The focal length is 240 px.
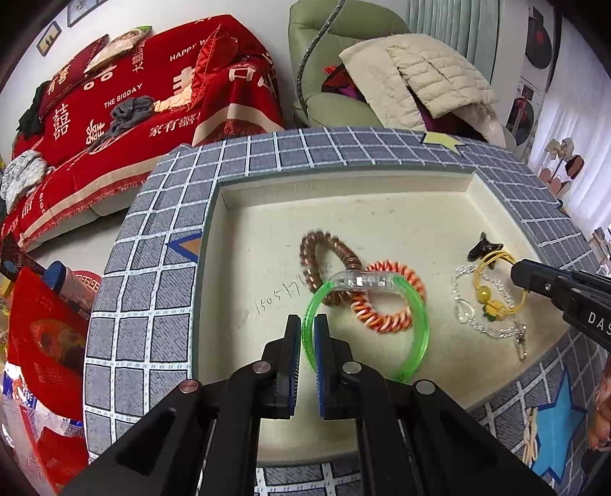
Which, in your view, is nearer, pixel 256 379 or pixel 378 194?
pixel 256 379

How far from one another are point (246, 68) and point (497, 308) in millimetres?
868

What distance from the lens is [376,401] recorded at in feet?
0.198

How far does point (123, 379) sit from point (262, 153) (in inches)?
11.73

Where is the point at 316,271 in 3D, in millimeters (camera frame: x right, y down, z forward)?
(6, 7, 164)

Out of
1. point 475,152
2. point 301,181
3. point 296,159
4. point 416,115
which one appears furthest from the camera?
point 416,115

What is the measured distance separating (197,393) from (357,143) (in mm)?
339

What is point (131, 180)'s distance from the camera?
738mm

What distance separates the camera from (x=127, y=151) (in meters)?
0.672

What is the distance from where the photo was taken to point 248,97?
0.621 m

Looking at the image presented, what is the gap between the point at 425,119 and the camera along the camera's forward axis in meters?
0.486

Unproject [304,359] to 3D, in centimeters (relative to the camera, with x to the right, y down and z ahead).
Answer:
(-0.2, 6.0, 13.6)

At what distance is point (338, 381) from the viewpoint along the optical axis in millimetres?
75

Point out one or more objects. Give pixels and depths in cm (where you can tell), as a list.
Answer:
- brown coil hair tie [328, 251]
- red-covered sofa [133, 102]
- clear green bangle [418, 327]
- beige jacket [420, 76]: 43.0 cm
- cream tray [267, 213]: 21.0 cm
- orange coil hair tie [386, 301]

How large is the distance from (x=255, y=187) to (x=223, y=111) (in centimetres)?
65.1

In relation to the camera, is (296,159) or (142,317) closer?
(142,317)

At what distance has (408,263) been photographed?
17.6cm

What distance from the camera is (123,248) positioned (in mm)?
188
